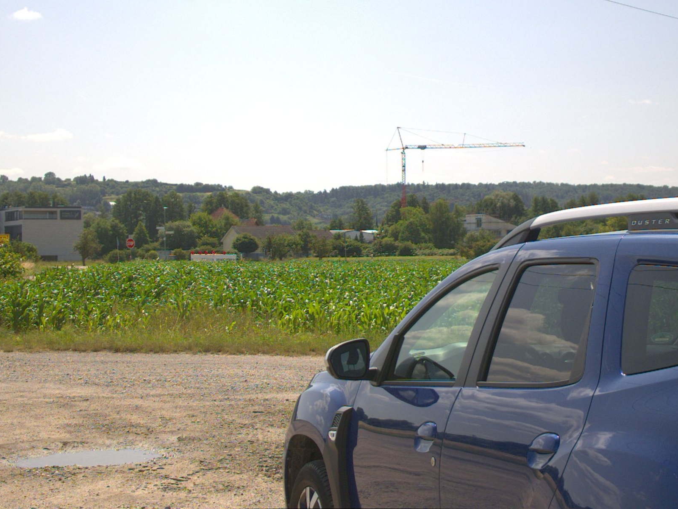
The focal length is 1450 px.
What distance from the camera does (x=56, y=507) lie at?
8.93 metres

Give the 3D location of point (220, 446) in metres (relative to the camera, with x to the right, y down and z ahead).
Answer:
(-0.95, 1.53, 11.63)

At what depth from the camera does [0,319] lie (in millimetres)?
27801

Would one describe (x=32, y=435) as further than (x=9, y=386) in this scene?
No

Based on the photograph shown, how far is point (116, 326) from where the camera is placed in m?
24.1

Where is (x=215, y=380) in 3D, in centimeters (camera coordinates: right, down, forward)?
(-143, 145, 1684)

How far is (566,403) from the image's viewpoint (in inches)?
166

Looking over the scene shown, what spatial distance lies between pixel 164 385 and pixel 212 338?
4.49m

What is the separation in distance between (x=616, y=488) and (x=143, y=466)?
7320 millimetres

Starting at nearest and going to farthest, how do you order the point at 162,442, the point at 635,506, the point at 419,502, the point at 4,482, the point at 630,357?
the point at 635,506 < the point at 630,357 < the point at 419,502 < the point at 4,482 < the point at 162,442

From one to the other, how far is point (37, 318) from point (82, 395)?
1236 centimetres

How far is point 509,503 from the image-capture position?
4288 mm

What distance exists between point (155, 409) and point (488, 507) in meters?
9.93

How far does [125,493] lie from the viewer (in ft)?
30.8

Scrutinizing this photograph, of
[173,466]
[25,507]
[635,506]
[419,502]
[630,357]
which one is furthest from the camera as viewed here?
[173,466]

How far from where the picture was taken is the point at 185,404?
47.5 ft

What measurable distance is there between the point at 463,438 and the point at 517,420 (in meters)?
0.40

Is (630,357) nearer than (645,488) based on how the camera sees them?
No

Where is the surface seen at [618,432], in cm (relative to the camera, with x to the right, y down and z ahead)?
(74, 47, 384)

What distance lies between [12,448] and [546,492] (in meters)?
8.16

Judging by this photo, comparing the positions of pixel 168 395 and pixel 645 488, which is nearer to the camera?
pixel 645 488

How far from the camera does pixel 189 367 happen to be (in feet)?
60.5

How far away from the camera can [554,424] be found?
415 cm
